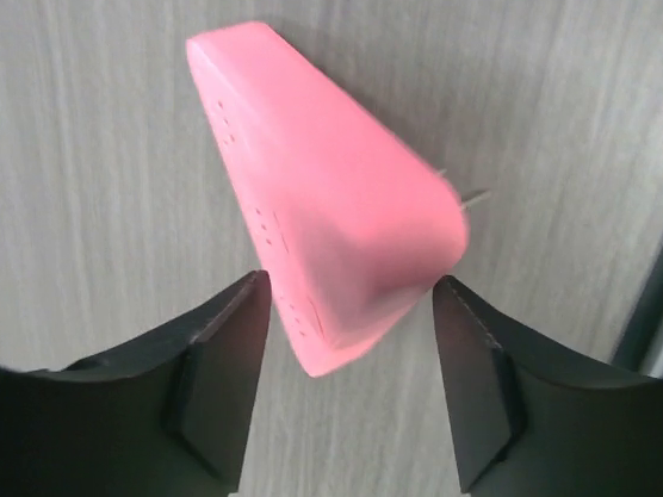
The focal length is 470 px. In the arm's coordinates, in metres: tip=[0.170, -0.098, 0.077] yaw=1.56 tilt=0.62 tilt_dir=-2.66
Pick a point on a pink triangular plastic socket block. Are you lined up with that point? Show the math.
Pink triangular plastic socket block: at (322, 218)
Where the gripper would land if lowered vertically: (349, 285)
Error right in the image ≈ -0.005 m
Error up in the image ≈ 0.025 m
Image right, in the arm's axes = (cos(yaw), sin(yaw)) = (cos(1.56), sin(1.56)) = (0.011, 1.000)
Image up, in the arm's axes = (-sin(yaw), cos(yaw)) = (-1.000, 0.011)
Move = error right * image right + error up * image up = -0.005 * (0.011, 1.000) + 0.025 * (-1.000, 0.011) = (-0.025, -0.005) m
New position = tip + move = (0.170, -0.098) + (-0.025, -0.005) = (0.145, -0.103) m
Length of the move = sqrt((-0.025)^2 + (-0.005)^2) = 0.025 m
Lined up (within 0.02 m)? 0.025 >= 0.02, so no
